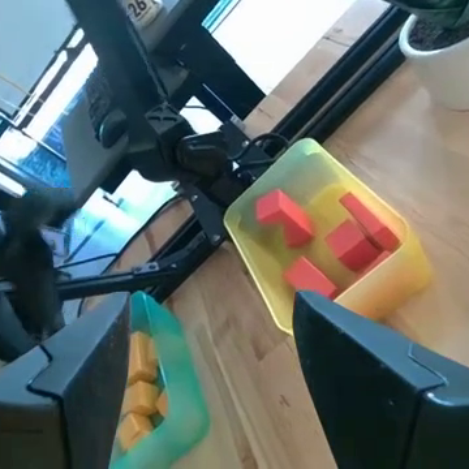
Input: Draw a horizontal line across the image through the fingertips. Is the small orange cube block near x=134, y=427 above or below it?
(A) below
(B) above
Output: (A) below
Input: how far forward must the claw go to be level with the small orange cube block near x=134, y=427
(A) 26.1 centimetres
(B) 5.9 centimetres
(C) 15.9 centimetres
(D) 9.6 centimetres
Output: (A) 26.1 centimetres
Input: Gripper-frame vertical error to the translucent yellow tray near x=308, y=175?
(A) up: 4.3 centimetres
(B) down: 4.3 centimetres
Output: (B) down: 4.3 centimetres
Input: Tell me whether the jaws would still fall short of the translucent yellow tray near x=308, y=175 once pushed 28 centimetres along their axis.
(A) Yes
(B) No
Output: (A) Yes
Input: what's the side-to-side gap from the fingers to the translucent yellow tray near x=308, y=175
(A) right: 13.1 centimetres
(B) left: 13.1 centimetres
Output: (A) right: 13.1 centimetres
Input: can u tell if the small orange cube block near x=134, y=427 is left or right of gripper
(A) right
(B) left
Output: (B) left
